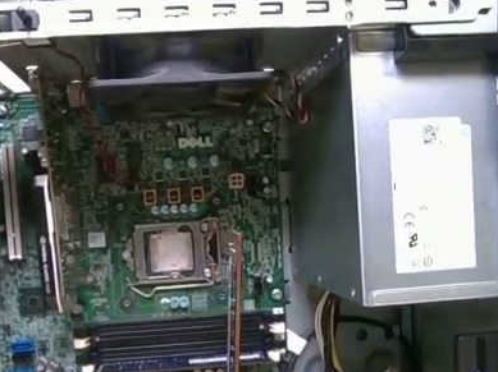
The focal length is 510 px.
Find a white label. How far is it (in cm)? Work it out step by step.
Pixel: (432, 165)
Endpoints: (429, 119), (436, 269)
Size in the image = sqrt((436 - 429)^2 + (269 - 119)^2) = 150 px
Physical size ≈ 7.7 cm
Distance from the camera = focal length * physical size / size in the image = 510 * 7.7 / 150 = 26.2 cm
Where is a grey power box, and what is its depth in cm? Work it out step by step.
Pixel: (401, 205)
Endpoints: (397, 62), (404, 303)
Size in the image = sqrt((404 - 397)^2 + (303 - 62)^2) = 241 px
Physical size ≈ 12.3 cm
Distance from the camera = focal length * physical size / size in the image = 510 * 12.3 / 241 = 26.0 cm
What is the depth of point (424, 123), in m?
0.26
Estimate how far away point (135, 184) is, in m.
0.39
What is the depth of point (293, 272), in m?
0.41
